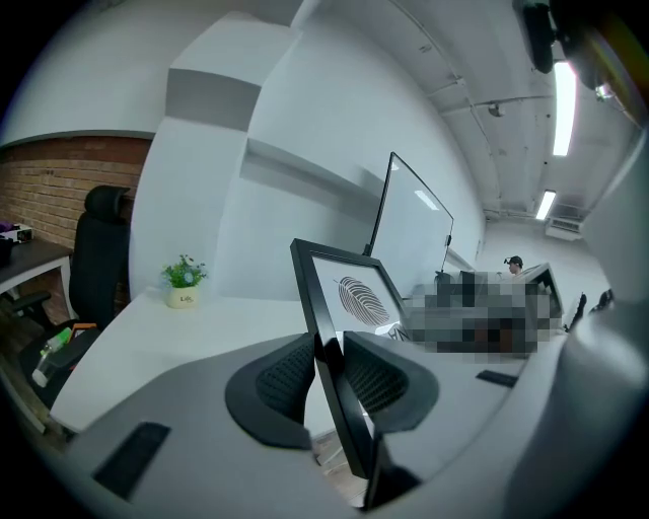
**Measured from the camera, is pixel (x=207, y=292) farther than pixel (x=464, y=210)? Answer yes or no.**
No.

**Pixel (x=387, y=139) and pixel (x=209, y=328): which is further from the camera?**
Pixel (x=387, y=139).

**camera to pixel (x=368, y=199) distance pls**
108.1 centimetres.

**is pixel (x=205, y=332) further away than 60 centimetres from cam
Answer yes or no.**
No.

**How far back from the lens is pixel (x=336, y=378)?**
9.9 centimetres.

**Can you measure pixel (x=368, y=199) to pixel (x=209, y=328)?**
118.1 centimetres.

